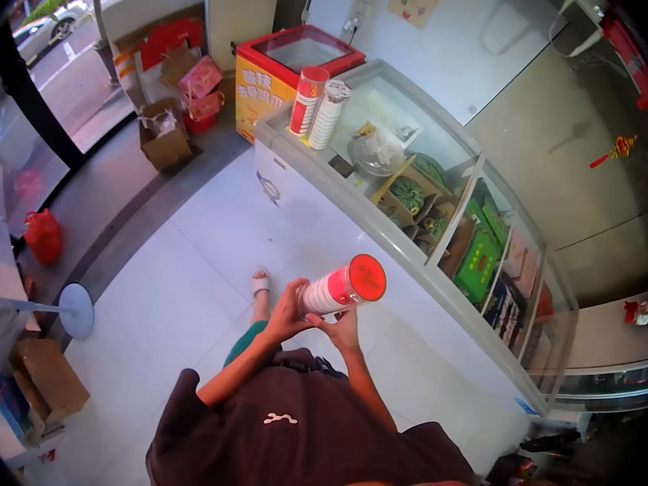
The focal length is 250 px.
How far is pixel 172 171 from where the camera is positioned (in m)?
1.470

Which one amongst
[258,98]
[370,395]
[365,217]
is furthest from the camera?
[258,98]

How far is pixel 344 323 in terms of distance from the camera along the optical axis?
1.648 ft

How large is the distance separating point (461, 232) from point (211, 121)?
1.908 metres

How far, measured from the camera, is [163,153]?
131.8 centimetres

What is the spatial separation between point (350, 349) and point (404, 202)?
86.1 centimetres

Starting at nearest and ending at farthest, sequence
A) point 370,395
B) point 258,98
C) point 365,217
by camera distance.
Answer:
point 370,395, point 365,217, point 258,98

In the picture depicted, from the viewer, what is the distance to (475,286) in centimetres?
97.2

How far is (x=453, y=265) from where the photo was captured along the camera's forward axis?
1.072 meters

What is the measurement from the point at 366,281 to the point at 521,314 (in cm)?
151.7

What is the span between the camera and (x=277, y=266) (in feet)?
4.908

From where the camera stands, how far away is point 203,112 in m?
1.542

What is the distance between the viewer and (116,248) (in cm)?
125.6

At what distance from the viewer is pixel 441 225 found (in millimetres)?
1161

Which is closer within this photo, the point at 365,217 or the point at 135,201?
the point at 365,217

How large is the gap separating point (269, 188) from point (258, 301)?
2.174 feet

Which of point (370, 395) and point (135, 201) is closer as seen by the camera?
point (370, 395)

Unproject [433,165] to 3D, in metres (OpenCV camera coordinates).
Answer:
(0.609, -0.427, 1.251)

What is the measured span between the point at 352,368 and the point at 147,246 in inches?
56.92

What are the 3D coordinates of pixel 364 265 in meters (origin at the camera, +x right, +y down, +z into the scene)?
(0.070, 0.039, 0.430)

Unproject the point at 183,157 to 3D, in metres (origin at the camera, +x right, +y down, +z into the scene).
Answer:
(-0.978, -0.597, 1.483)

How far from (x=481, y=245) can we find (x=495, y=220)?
0.234 metres

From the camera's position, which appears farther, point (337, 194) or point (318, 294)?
point (337, 194)
